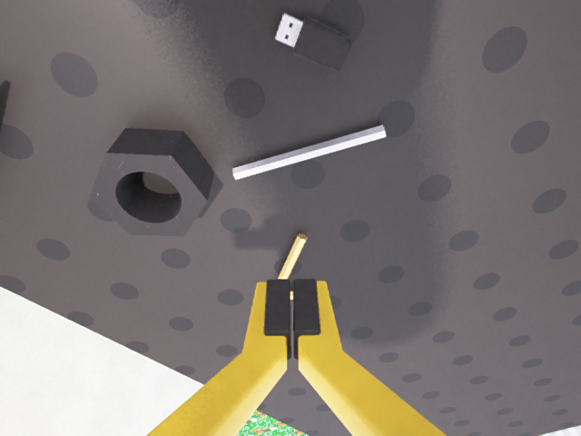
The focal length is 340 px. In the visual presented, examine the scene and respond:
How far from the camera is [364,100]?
0.433 ft

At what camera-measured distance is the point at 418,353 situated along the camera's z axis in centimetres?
25.6

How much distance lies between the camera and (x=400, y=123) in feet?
0.46

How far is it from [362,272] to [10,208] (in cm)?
17.7

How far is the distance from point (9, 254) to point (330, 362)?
0.18 meters

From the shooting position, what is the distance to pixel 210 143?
0.462 feet

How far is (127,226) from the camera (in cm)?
14.0

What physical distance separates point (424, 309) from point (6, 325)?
53.7 centimetres

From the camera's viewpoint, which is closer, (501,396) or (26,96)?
(26,96)

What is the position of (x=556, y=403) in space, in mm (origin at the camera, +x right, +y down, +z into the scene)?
(254, 177, 327)

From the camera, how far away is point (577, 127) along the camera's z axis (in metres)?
0.14

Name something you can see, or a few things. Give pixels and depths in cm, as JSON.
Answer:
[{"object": "nut", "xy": [142, 201], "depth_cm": 14.6}, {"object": "hex key", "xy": [292, 258], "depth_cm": 17.9}]

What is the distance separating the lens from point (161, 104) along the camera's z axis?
129 millimetres

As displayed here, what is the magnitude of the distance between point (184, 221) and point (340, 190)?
70 mm

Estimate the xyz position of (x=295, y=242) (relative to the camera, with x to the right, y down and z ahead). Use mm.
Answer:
(3, 12, 174)

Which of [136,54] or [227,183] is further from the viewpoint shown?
[227,183]

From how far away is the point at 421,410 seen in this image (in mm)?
323

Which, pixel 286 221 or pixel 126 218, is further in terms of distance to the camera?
pixel 286 221
